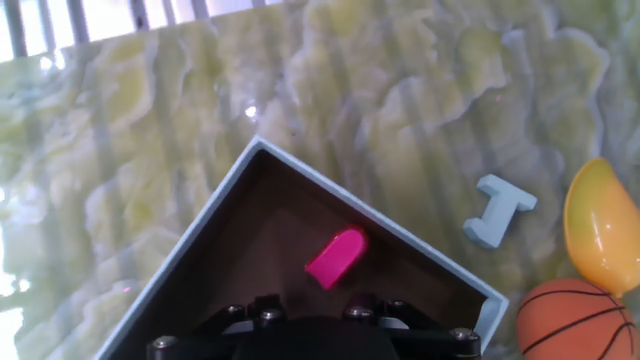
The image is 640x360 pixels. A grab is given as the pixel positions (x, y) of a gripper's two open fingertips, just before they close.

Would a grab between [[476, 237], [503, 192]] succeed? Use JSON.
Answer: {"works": false, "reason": "too_narrow"}

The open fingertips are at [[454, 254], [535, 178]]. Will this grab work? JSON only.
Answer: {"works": true}

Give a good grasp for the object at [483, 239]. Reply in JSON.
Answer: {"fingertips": [[476, 161], [505, 262]]}

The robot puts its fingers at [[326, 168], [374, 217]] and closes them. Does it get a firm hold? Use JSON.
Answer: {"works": false, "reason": "slips"}

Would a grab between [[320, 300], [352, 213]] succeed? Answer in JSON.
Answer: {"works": true}

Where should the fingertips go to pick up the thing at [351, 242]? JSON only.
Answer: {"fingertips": [[312, 232], [361, 279]]}

